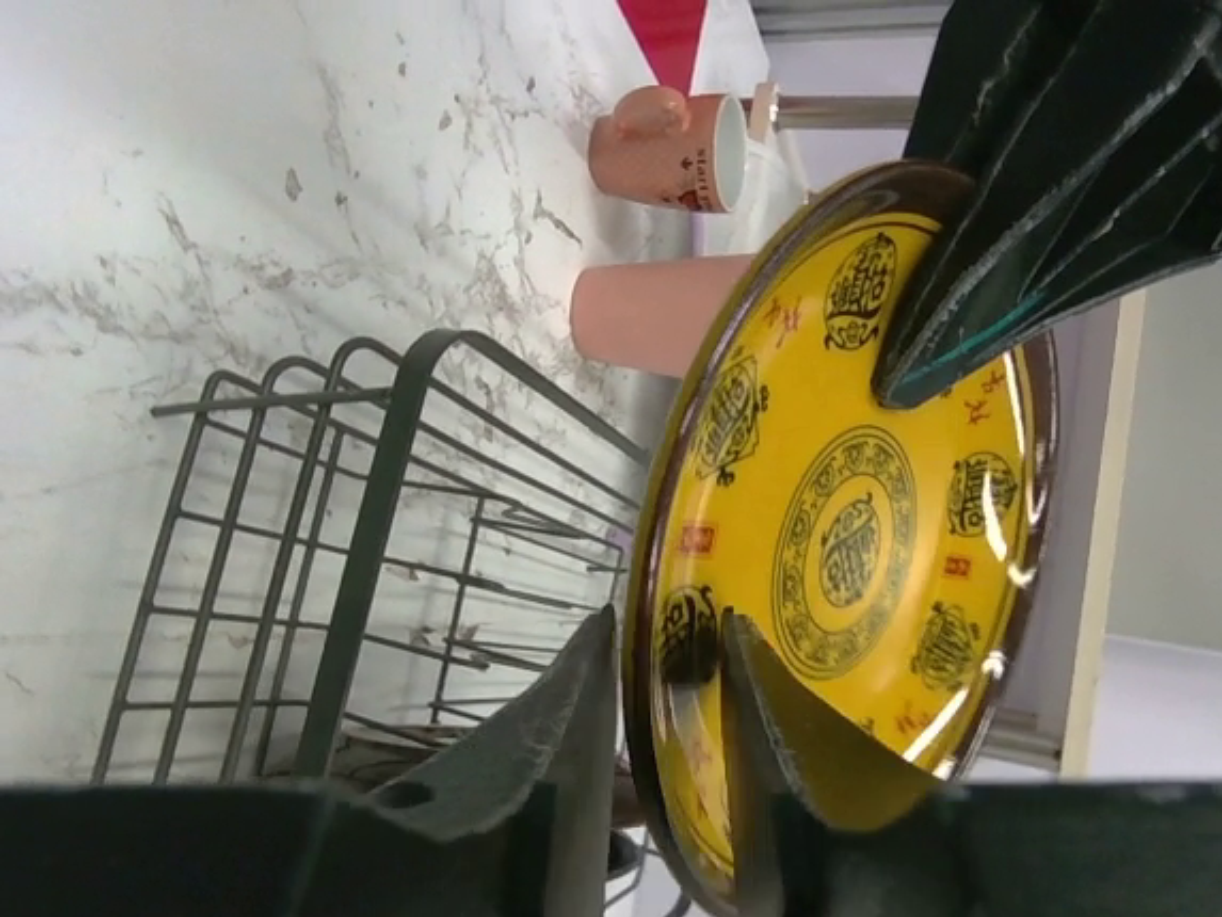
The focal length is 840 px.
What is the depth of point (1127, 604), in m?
0.62
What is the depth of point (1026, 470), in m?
0.21
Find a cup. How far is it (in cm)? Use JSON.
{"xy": [670, 148], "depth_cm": 49.0}
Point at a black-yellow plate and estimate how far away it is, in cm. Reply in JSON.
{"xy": [875, 534], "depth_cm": 19.3}
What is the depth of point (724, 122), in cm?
49.1
